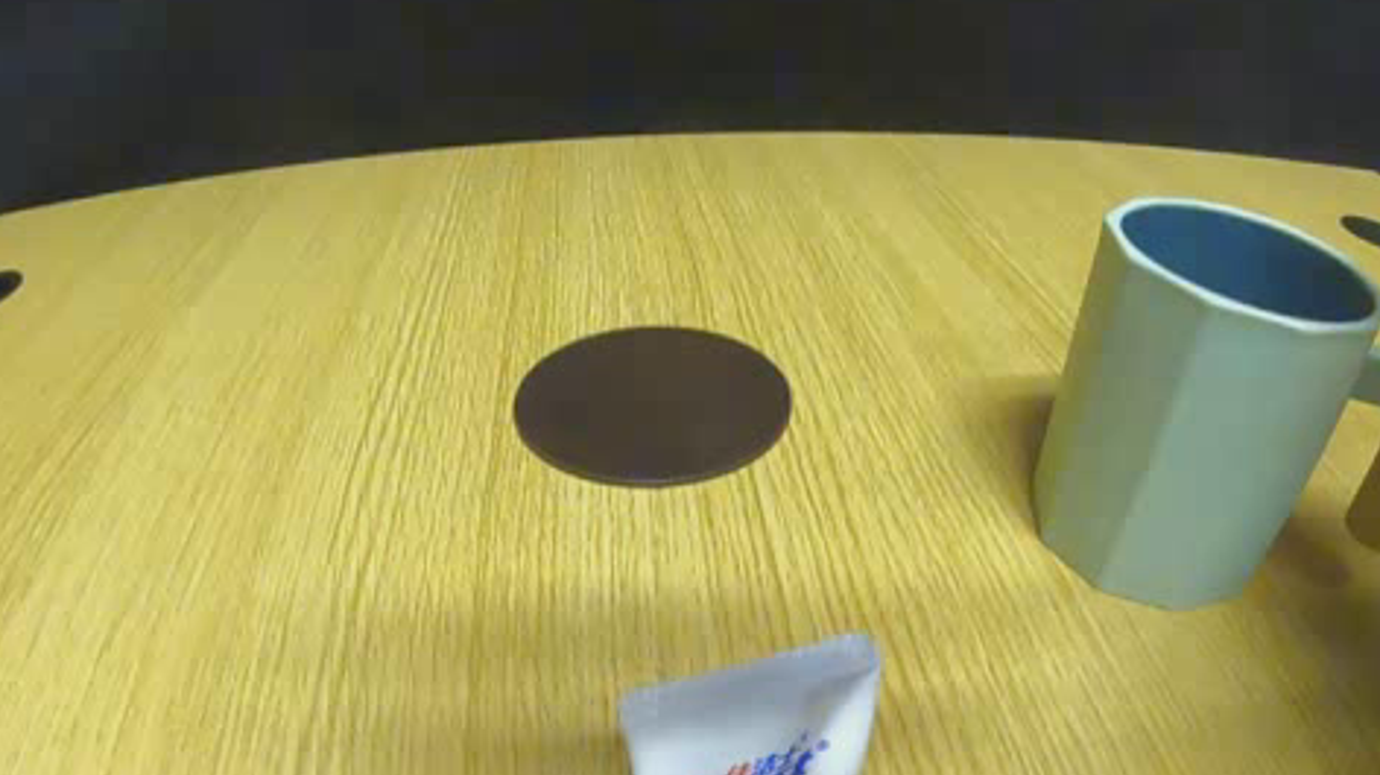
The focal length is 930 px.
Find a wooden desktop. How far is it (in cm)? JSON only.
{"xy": [89, 682], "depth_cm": 21.2}
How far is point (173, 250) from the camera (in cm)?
39.3
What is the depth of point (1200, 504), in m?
0.228
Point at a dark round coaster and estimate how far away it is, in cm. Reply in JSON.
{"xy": [650, 407], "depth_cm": 30.8}
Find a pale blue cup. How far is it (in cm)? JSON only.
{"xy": [1197, 402], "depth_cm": 20.8}
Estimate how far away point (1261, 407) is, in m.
0.201
